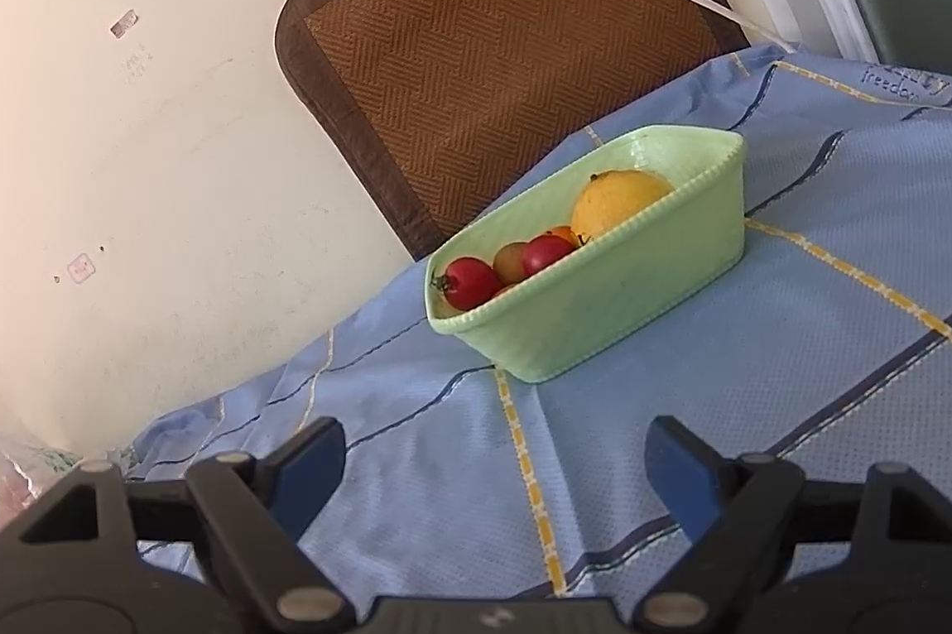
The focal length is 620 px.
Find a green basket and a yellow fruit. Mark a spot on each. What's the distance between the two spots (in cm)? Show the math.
Green basket: at (661, 256), depth ≈ 26.6 cm
Yellow fruit: at (614, 196), depth ≈ 29.4 cm
Difference in the image plane ≈ 3.4 cm
Depth difference = 29.4 − 26.6 = 2.8 cm
Distance = √(difference in the image plane² + depth difference²) = √(3.4² + 2.8²) = 4.4 cm
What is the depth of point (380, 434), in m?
0.34
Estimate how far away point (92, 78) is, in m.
0.51
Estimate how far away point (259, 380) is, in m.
0.60
